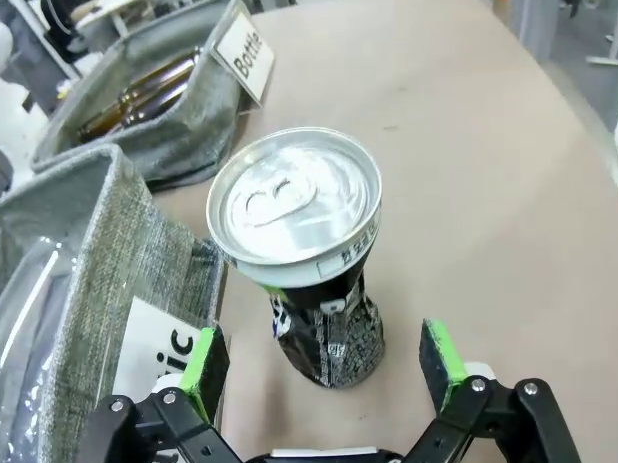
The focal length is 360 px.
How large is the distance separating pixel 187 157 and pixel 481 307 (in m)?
0.262

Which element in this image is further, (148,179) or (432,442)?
(148,179)

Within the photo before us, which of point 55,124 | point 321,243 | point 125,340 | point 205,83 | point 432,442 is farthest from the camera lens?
point 55,124

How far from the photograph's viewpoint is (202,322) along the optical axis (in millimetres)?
219

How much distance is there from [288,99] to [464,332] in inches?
11.35

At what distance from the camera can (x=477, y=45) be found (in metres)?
0.362

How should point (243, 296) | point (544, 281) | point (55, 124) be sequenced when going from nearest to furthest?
point (544, 281) → point (243, 296) → point (55, 124)

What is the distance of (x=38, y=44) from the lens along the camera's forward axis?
223.8cm

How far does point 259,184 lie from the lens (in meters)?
0.114

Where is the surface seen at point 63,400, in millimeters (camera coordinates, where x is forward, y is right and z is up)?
(113, -101, -69)

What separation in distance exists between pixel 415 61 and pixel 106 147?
326 mm

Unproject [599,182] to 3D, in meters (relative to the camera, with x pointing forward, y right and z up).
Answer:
(0.222, 0.232, 0.040)

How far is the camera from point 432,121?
0.300 m

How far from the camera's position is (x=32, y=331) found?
0.844 feet

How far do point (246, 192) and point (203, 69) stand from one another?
239 mm

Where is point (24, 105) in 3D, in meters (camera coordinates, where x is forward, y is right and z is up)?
(0.472, -0.503, 0.225)

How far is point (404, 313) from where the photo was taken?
0.210 meters

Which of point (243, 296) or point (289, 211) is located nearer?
point (289, 211)

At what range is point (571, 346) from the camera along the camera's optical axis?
0.551 ft

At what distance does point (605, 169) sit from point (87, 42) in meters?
2.749

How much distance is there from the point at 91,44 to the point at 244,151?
2.632 m

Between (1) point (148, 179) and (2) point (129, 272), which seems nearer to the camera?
(2) point (129, 272)

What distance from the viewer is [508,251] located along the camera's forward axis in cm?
21.4
